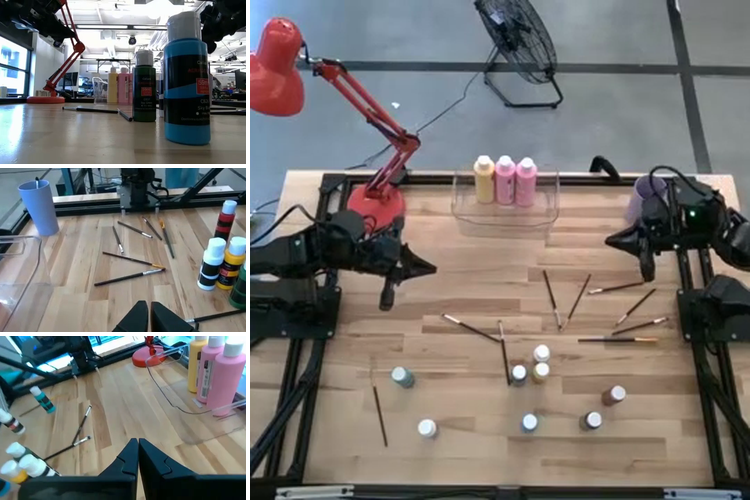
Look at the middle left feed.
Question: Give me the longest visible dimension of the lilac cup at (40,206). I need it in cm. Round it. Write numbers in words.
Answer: fifteen centimetres

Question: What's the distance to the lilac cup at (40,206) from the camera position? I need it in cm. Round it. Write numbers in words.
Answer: fifty-two centimetres

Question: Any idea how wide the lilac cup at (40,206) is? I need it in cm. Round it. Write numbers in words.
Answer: seven centimetres

